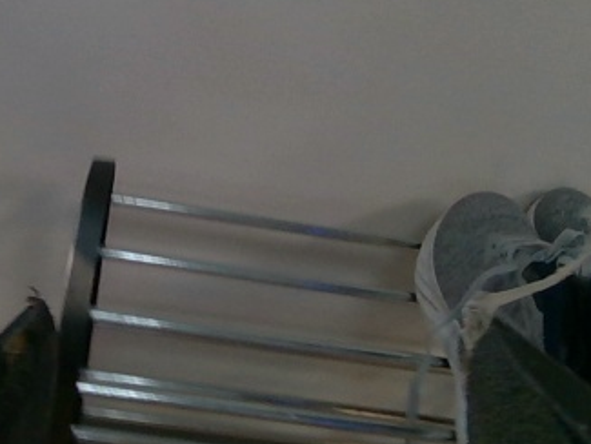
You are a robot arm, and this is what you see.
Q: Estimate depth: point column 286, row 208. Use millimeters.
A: 601 mm
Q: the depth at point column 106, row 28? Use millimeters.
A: 492 mm
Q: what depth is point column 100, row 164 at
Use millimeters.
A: 541 mm
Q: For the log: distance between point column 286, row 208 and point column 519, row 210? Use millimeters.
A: 186 mm
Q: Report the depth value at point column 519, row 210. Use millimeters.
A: 614 mm
